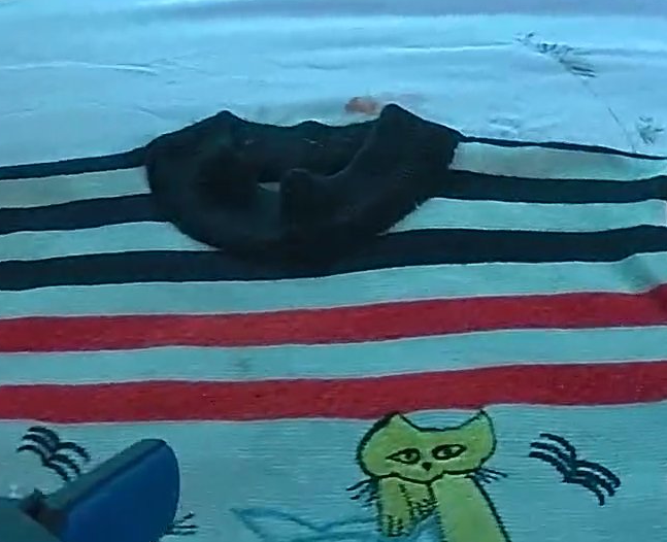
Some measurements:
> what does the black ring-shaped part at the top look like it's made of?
soft knit fabric
> I want to know how far the spot at pixel (122, 417) is from the camera. Report lengths in inches. Round it.
11 inches
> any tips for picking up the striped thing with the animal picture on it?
pinch a fold gently and lift slowly so it doesn't stretch or snag.
> From this vantage point, how far off is the spot at pixel (464, 503)? Report lengths in inches. Round it.
10 inches
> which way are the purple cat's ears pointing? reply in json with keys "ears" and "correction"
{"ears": "up", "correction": "the cat is yellow, not purple"}
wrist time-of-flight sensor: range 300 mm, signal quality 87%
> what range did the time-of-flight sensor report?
the time-of-flight sensor reported a range of 300 mm.
> How far off is the striped cat sweater at (344, 332) from whoever took this picture? Report lengths in inches. Round it.
12 inches
> What depth does the camera see the spot at pixel (572, 201) at? Report lengths in inches. Round it.
14 inches
